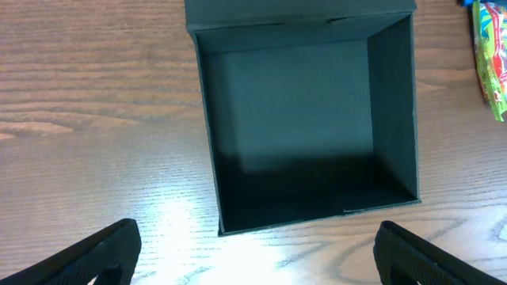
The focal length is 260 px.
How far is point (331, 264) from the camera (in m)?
0.336
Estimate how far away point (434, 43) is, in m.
0.312
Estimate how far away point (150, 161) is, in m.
0.296
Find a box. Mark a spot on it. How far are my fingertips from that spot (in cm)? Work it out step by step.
Where the fingertips would meet: at (252, 233), depth ≈ 9.5 cm
Box: at (305, 62), depth ≈ 29.8 cm
Forward = object depth − fingertip depth = 29.8 − 9.5 = 20.3 cm
Right of the fingertips ≈ 5.9 cm
Down from the fingertips ≈ -12.7 cm
Distance = √(forward² + right² + down²) = √(20.3² + 5.9² + (-12.7)²) = 24.7 cm
